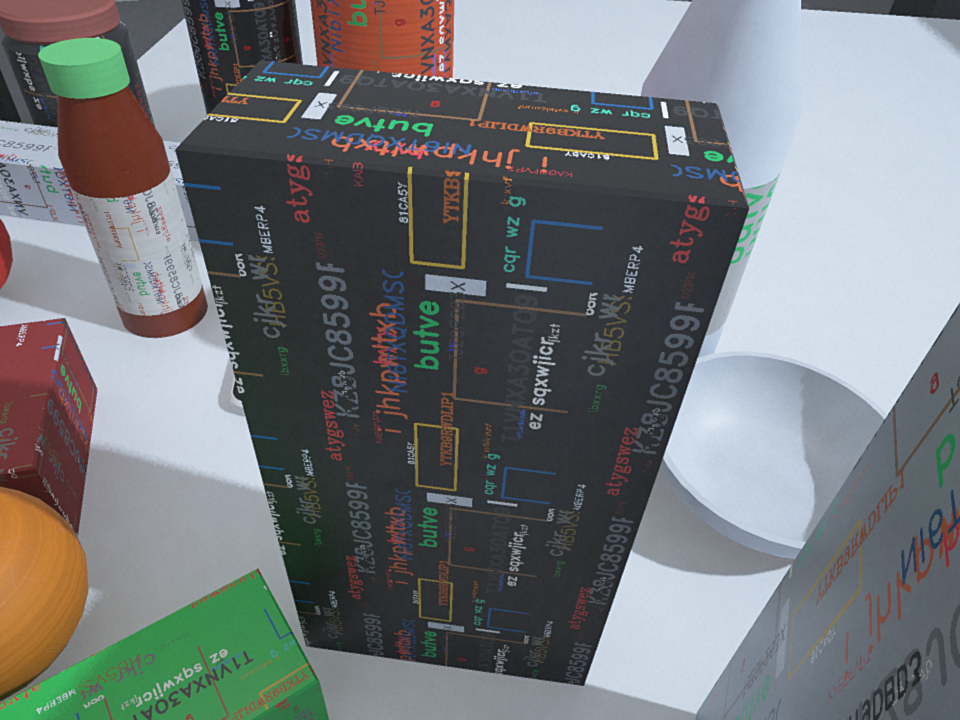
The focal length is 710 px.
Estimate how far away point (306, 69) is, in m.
0.147
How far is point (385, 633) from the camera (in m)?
0.233
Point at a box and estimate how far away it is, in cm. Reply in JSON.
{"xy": [459, 342], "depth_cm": 14.3}
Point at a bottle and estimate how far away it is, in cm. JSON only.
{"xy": [124, 189], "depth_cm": 30.6}
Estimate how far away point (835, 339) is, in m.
0.385
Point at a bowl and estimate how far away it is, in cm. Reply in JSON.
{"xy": [766, 446], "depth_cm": 32.0}
